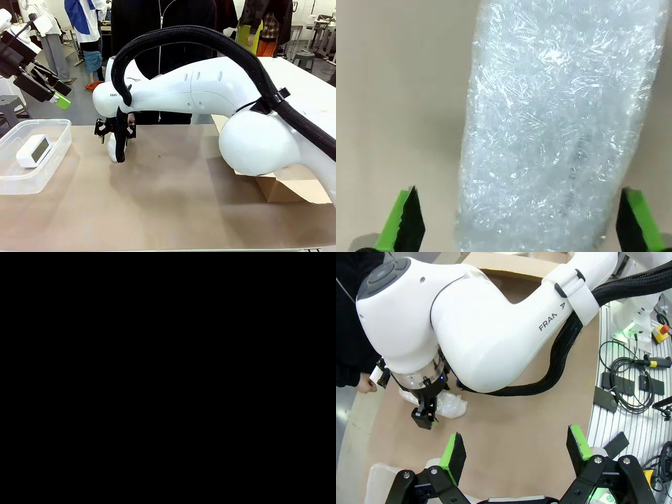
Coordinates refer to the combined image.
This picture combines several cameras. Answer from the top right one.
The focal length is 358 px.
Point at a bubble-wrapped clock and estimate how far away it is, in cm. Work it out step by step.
Position in the image: (564, 96)
Edges: (471, 71), (646, 105)
Size in the image = sqrt((646 - 471)^2 + (105 - 71)^2) = 178 px
True size ≈ 5.2 cm
Depth = focal length * true size / size in the image = 358 * 5.2 / 178 = 10.5 cm
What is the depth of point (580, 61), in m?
0.093
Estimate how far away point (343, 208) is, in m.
0.247
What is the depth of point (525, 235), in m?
0.112
